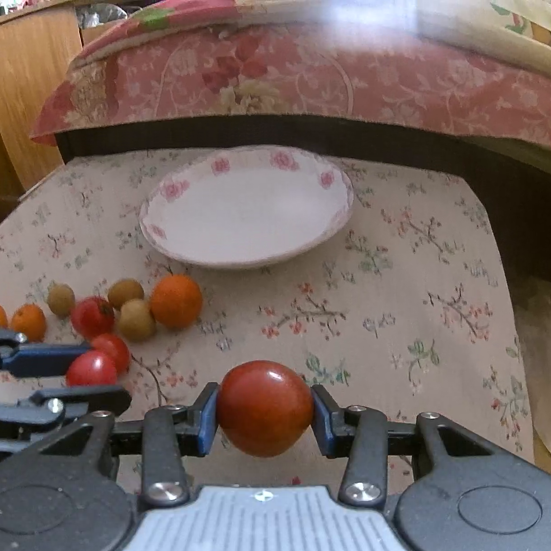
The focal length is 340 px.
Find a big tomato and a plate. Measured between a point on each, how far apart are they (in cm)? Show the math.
Big tomato: at (265, 407), depth ≈ 10.8 cm
Plate: at (332, 226), depth ≈ 21.3 cm
Difference in the image plane ≈ 9.9 cm
Depth difference = 21.3 - 10.8 = 10.5 cm
Distance = √(difference in the image plane² + depth difference²) = √(9.9² + 10.5²) = 14.4 cm
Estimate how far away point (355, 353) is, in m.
0.18
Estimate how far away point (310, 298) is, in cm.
21.2
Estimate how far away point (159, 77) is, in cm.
30.6
